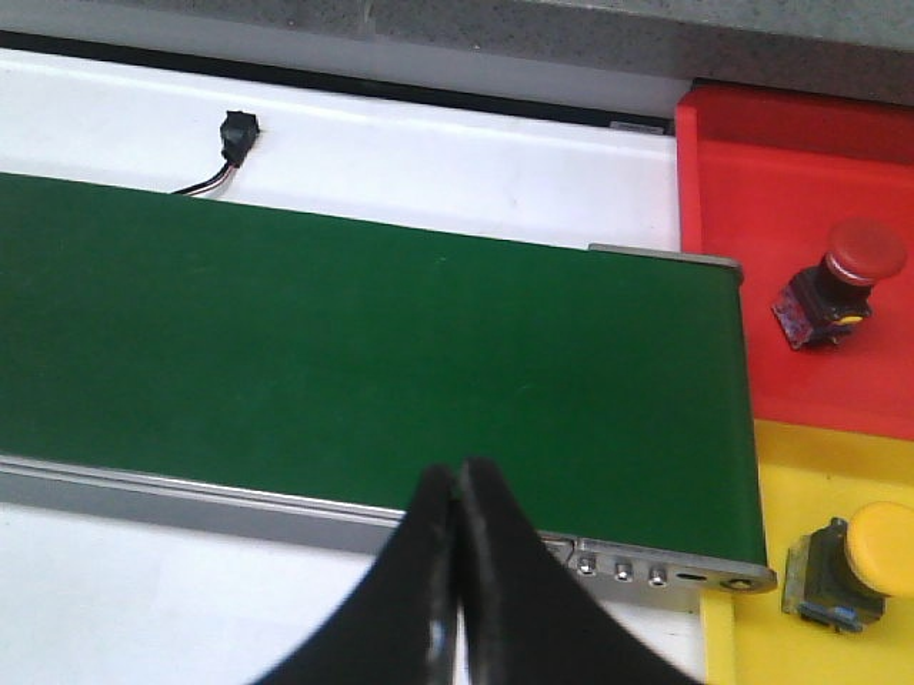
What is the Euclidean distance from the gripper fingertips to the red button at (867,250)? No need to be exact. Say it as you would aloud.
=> Thirty-one centimetres
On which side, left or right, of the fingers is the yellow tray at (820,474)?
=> Right
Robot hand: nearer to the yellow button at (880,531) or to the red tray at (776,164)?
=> The yellow button
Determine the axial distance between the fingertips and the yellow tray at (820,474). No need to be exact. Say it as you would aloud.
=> Twenty-one centimetres
